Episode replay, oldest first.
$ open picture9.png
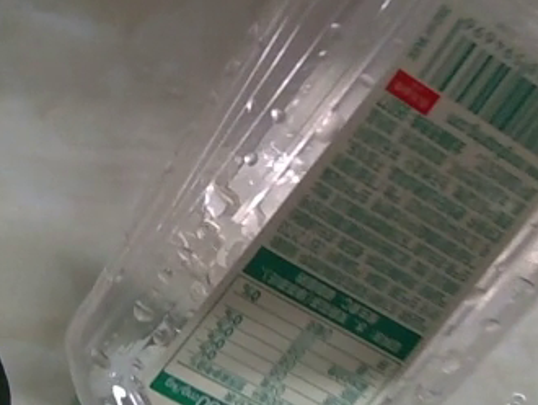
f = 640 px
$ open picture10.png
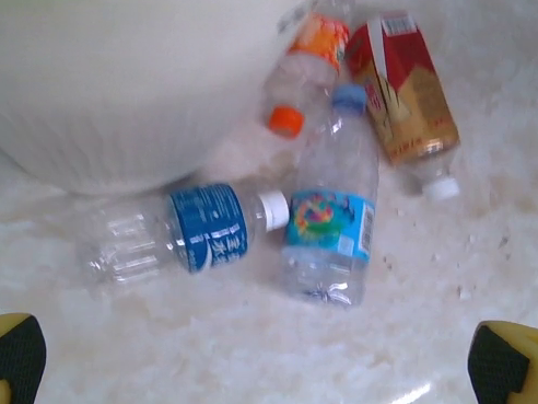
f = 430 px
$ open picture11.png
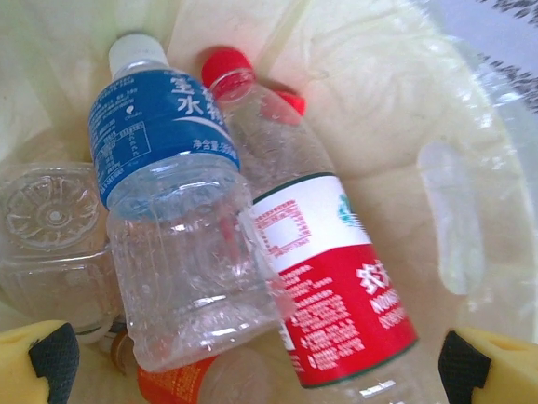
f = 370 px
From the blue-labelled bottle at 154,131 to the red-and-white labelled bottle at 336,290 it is 4.0 in.
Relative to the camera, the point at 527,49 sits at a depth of 19.6 in.
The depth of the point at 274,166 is 7.3 in.
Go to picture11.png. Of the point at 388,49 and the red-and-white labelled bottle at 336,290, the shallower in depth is the red-and-white labelled bottle at 336,290.
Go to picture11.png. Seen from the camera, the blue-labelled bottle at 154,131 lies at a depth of 5.7 in.
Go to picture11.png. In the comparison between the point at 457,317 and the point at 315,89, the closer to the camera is the point at 457,317.
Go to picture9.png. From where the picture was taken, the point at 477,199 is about 3.1 in away.
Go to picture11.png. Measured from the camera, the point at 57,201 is 6.8 in away.
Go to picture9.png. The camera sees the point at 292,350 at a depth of 3.7 in.
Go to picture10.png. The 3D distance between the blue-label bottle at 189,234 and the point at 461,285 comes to 10.9 in.
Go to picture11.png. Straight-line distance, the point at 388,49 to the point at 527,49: 16.5 in.
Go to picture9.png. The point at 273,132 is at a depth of 3.3 in.
